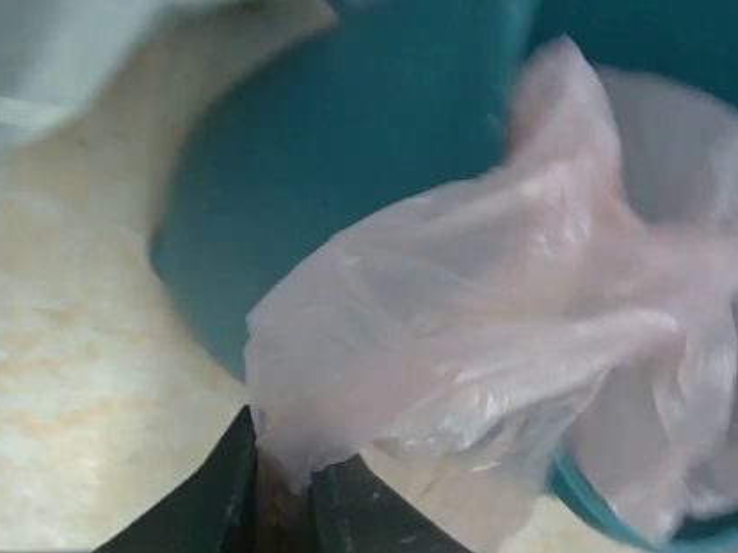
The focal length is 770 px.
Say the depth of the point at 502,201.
Looks like 156 millimeters.
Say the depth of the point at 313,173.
Looks like 289 millimeters.
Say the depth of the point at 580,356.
Looks like 151 millimeters.
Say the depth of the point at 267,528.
Looks like 116 millimeters.
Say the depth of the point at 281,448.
Looks like 121 millimeters.
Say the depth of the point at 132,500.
Looks like 420 millimeters.
